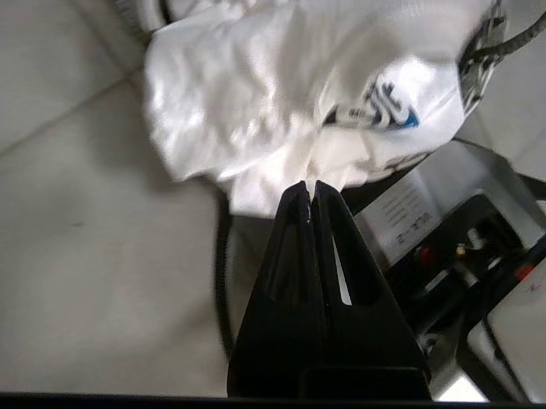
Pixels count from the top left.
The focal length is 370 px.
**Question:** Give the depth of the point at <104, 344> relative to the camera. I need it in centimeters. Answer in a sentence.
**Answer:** The distance between the lens and the point at <104, 344> is 62.5 cm.

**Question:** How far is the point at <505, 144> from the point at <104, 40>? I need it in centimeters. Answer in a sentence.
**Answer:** The actual distance between the point at <505, 144> and the point at <104, 40> is close to 86.3 cm.

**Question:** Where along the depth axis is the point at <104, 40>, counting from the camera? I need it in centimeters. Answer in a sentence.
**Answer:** The distance from the camera to the point at <104, 40> is 58.1 cm.

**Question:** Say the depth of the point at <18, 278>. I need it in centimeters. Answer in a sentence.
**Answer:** In this image, the depth of the point at <18, 278> is roughly 57.5 cm.

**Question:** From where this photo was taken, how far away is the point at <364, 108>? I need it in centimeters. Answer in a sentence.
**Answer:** Relative to the camera, the point at <364, 108> sits at a depth of 27.8 cm.

